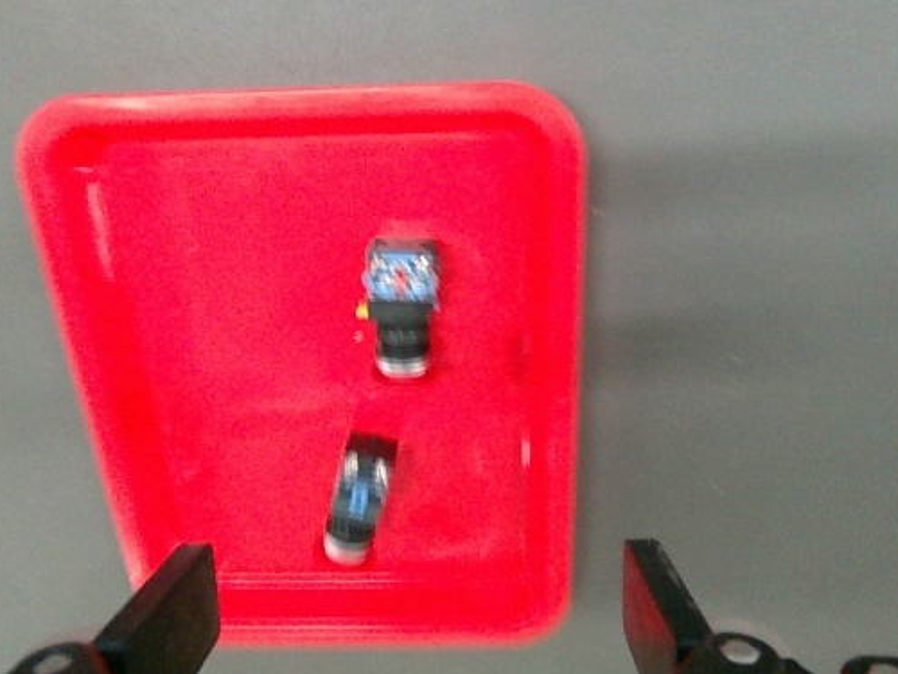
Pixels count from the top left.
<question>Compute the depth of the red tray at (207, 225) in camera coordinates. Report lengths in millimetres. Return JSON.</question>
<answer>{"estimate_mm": 351}</answer>
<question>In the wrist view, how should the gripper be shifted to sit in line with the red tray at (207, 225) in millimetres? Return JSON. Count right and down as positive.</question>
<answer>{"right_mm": -121, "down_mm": -95}</answer>
